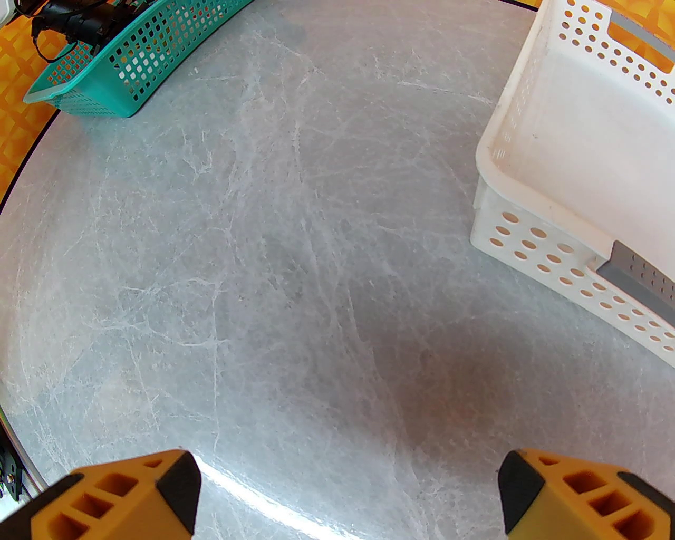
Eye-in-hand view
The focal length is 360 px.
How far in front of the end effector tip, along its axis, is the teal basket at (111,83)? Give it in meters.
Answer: about 0.239 meters
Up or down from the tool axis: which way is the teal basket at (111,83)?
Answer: up
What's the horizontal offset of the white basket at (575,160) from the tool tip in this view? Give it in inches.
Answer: right 6.6 inches
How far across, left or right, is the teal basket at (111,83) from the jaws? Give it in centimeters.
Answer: left 22.3 centimeters
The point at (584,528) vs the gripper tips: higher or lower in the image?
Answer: lower
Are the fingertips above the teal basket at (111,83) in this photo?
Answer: no
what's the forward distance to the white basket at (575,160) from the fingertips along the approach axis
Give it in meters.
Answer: about 0.163 meters
